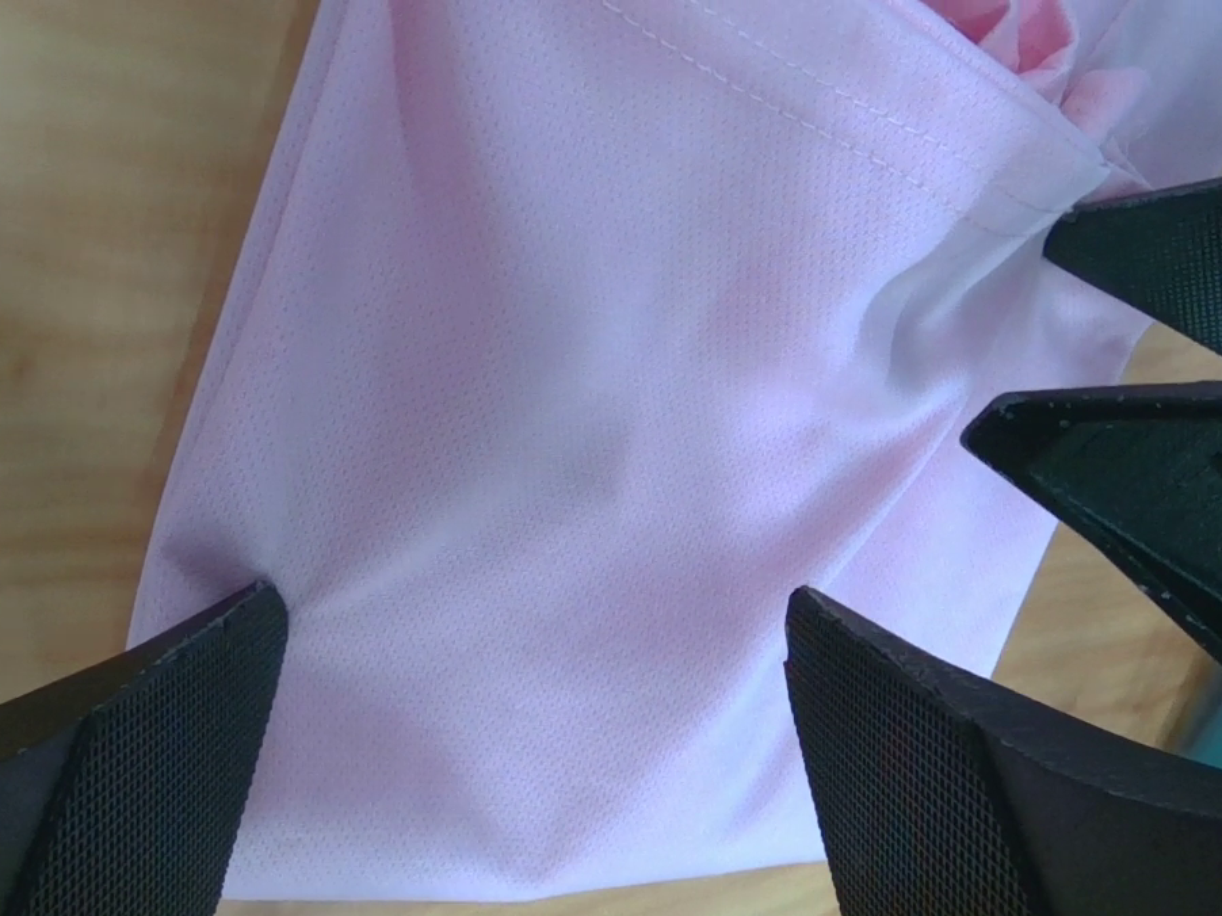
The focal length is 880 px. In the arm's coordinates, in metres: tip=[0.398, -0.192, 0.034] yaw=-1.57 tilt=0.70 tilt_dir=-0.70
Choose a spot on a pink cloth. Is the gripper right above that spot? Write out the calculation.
Pink cloth: pixel (645, 296)
Going straight down, the gripper lands at: (480, 564)
Offset right in the image ≈ 0.033 m
Offset up in the image ≈ 0.048 m
Image right, in the arm's axes = (cos(yaw), sin(yaw)) = (cos(-1.57), sin(-1.57)) = (0.001, -1.000)
Image up, in the arm's axes = (-sin(yaw), cos(yaw)) = (1.000, 0.001)
Move = offset right × image right + offset up × image up = 0.033 × (0.001, -1.000) + 0.048 × (1.000, 0.001) = (0.048, -0.033) m
New position = tip + move = (0.398, -0.192) + (0.048, -0.033) = (0.446, -0.225) m
Distance to move = √(0.048² + (-0.033)²) = 0.058 m
Lined up (within 0.02 m)? 0.058 ≥ 0.02, so no
